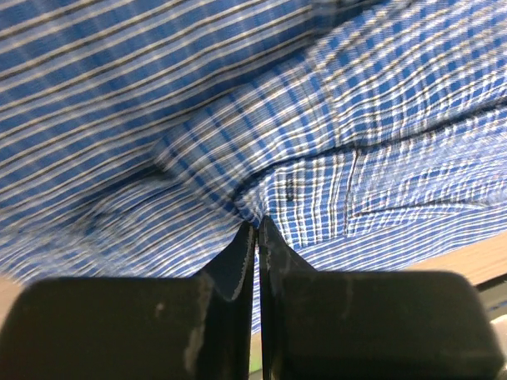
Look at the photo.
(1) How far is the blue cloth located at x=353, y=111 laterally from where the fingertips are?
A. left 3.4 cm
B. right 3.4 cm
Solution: B
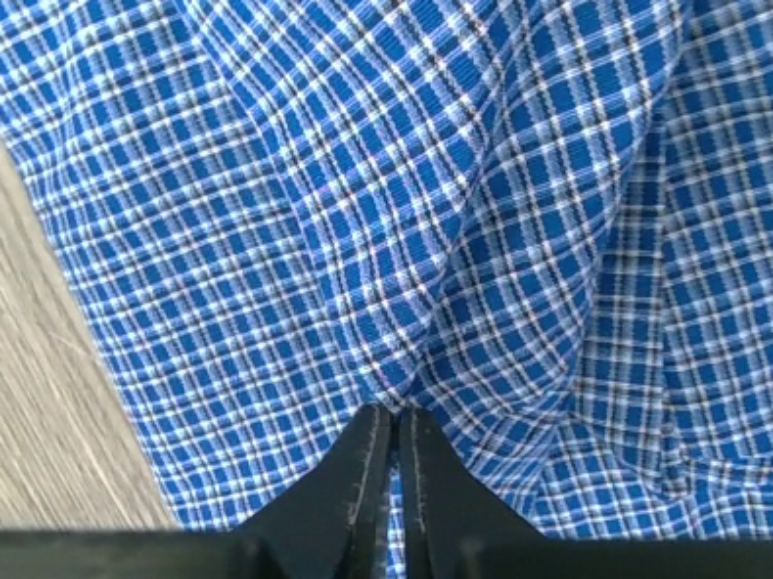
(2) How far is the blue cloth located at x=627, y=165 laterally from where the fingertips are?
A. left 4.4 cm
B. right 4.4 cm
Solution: B
